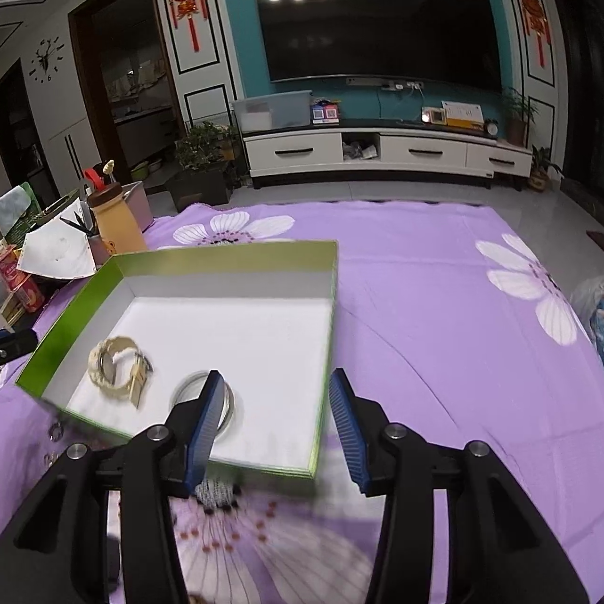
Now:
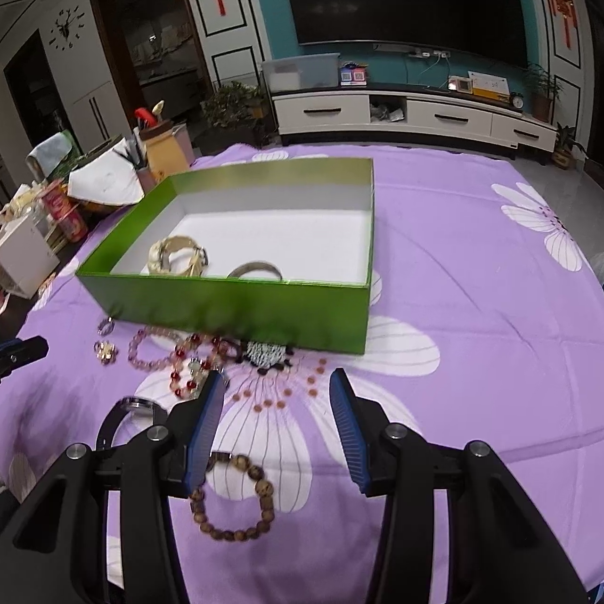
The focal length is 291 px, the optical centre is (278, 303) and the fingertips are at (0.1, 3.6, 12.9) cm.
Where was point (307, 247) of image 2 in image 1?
[260, 353]
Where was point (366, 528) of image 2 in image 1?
out of view
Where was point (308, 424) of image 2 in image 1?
[259, 570]
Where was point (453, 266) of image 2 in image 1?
[429, 369]
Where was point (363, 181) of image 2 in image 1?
[327, 266]
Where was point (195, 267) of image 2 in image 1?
[136, 379]
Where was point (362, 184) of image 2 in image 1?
[325, 270]
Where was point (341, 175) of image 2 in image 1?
[303, 260]
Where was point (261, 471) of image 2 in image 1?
out of view
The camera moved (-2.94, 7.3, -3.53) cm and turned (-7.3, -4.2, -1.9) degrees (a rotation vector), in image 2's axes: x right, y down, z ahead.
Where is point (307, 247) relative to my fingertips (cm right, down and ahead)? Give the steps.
In image 1: (260, 353)
Lens distortion: small
Without the rotation = (260, 353) rotated by (7.3, 4.2, 1.9) degrees = (280, 315)
Parallax in y = 315 - 247 = 68 px
Pixels from centre = 315 - 303 = 12 px
Depth = (focal length * move down - pixels from centre * move ahead) / parallax = (291 * 7.3 - 12 * (-3.53)) / 68 = (2124.3 - (-42.36)) / 68 = 2166.66 / 68 = 31.9 cm
Right of the camera ≈ 3.2 cm
Down from the camera ≈ -6.3 cm
Offset = (right, down, depth) - fingertips = (3.2, -6.3, 31.9) - (0.1, 3.6, 12.9) = (3.1, -9.9, 19.0) cm
If I closed now, would that point be between the fingertips? no
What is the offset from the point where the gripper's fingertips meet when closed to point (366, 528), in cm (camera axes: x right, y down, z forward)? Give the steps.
In image 1: out of view, so can't triangulate
Estimated depth ≈ 13.1 cm
Right of the camera ≈ 5.4 cm
Down from the camera ≈ 13.7 cm
Offset = (right, down, depth) - fingertips = (5.4, 13.7, 13.1) - (0.1, 3.6, 12.9) = (5.3, 10.1, 0.2) cm
If I closed now, would that point be between the fingertips? no
